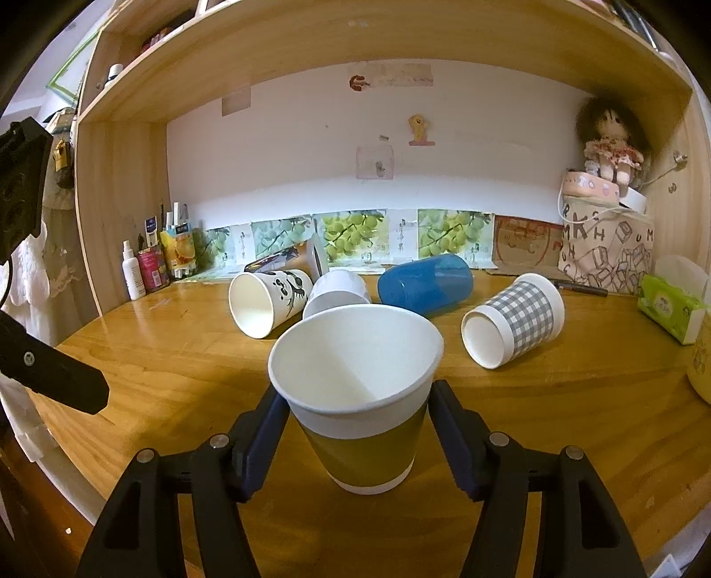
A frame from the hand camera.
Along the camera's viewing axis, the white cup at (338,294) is 247 mm out.
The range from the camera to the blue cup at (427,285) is 289 mm.
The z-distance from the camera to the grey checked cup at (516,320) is 192 mm.
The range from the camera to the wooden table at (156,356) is 258 mm.
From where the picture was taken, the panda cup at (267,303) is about 268 mm away.
